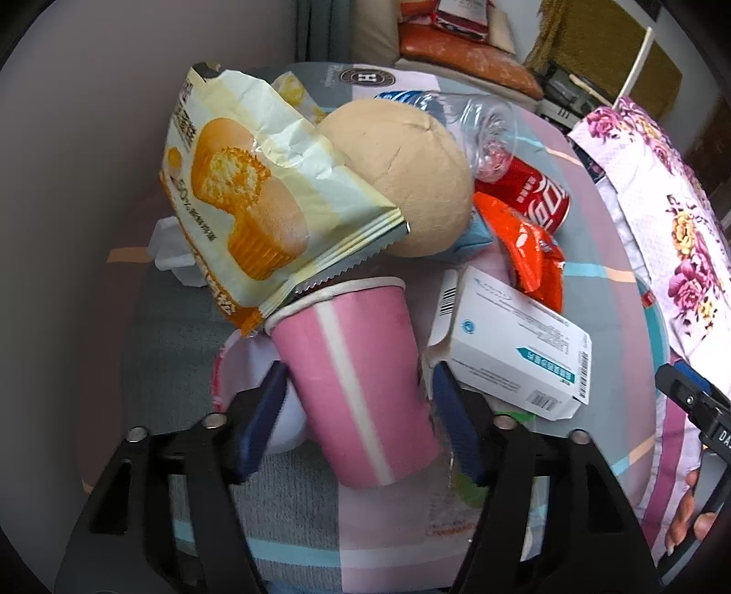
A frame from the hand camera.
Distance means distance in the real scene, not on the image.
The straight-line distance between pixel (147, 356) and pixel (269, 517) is 5.2 in.
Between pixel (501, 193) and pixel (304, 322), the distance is 7.7 in.
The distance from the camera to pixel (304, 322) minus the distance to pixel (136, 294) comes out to -2.4 in.
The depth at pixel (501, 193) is 8.0 in.
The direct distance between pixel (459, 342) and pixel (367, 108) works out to 5.3 in.
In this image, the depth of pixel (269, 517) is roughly 4.8 in.
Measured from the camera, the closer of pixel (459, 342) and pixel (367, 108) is pixel (367, 108).
